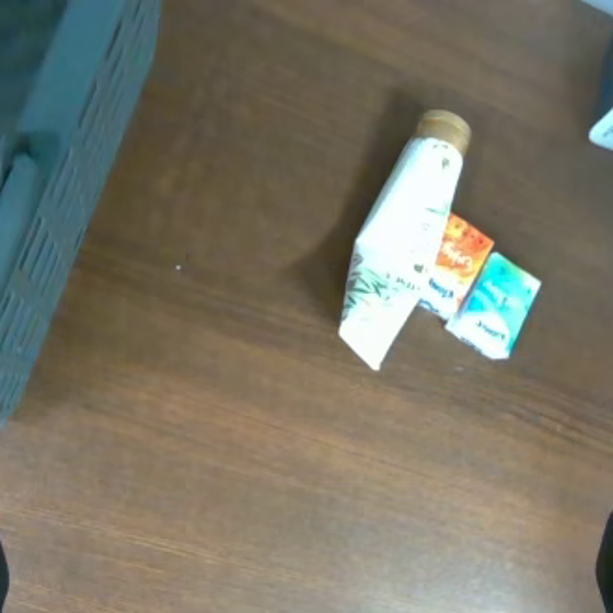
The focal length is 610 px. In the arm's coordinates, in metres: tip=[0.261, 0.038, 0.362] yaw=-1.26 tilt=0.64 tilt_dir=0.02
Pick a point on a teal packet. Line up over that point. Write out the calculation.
Teal packet: at (487, 322)
Spot straight below the gripper: (202, 452)
Error right in the image ≈ 0.222 m
Error up in the image ≈ 0.104 m
Image right, in the arm's axes = (cos(yaw), sin(yaw)) = (cos(-1.26), sin(-1.26)) = (0.306, -0.952)
Image up, in the arm's axes = (-sin(yaw), cos(yaw)) = (0.952, 0.306)
Move = error right * image right + error up * image up = 0.222 * (0.306, -0.952) + 0.104 * (0.952, 0.306) = (0.167, -0.180) m
Target = tip + move = (0.261, 0.038) + (0.167, -0.180) = (0.428, -0.142) m
Distance to move = sqrt(0.167^2 + (-0.180)^2) = 0.246 m
Lined up to begin with (within 0.02 m)? 0.246 >= 0.02, so no
